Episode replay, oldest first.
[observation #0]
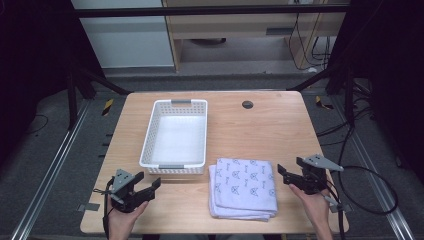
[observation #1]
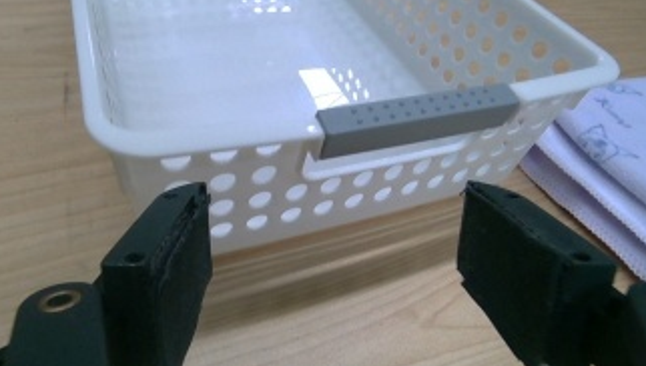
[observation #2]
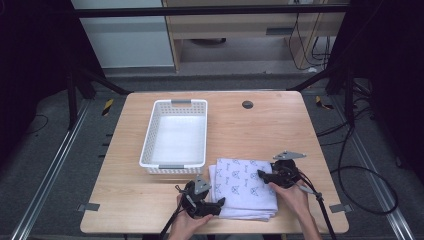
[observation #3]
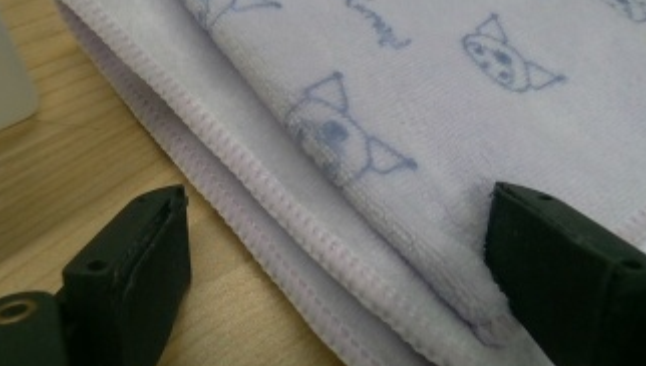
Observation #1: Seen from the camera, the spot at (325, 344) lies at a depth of 17.2 centimetres.
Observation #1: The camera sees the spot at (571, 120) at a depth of 25.9 centimetres.
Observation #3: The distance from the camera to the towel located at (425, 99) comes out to 9.6 centimetres.
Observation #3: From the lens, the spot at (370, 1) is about 10.5 centimetres away.
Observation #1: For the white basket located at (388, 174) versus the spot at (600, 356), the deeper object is the white basket located at (388, 174).
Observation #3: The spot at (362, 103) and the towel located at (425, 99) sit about 1.5 centimetres from each other.
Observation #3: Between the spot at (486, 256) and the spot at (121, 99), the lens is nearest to the spot at (486, 256).
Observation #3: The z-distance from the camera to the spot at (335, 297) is 8.5 centimetres.
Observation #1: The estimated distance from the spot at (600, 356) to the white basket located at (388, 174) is 12.4 centimetres.
